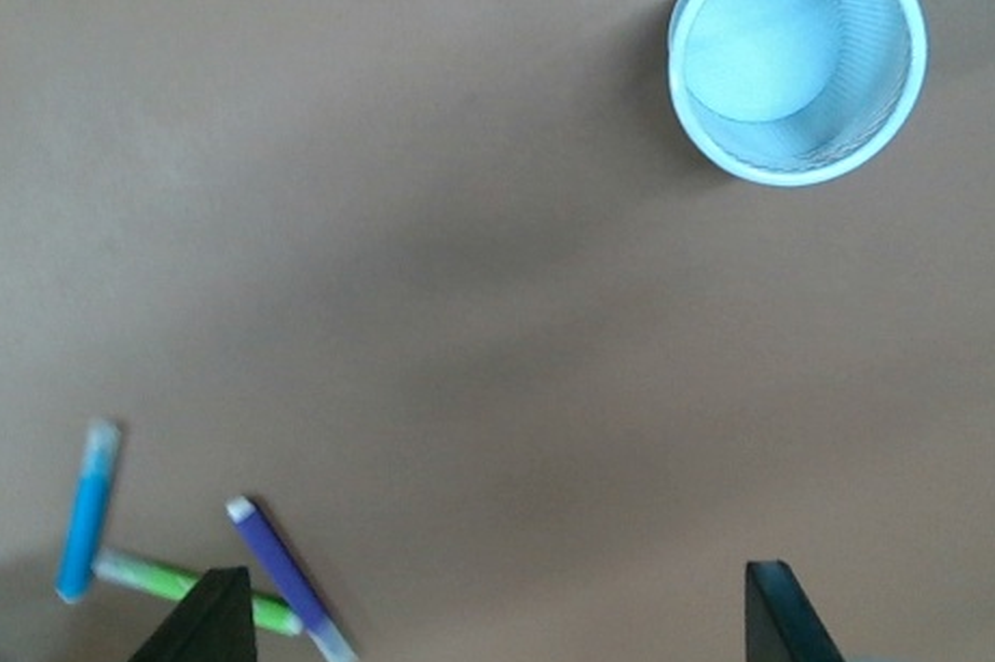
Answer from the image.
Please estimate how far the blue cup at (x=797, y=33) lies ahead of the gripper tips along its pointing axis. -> 23.0cm
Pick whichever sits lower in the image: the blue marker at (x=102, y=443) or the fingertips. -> the fingertips
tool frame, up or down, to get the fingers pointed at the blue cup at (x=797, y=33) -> up
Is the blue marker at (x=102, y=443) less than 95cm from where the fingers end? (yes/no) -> yes
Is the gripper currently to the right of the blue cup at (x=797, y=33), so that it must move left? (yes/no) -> no
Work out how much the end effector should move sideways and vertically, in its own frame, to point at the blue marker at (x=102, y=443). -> left by 25.6cm / down by 7.9cm
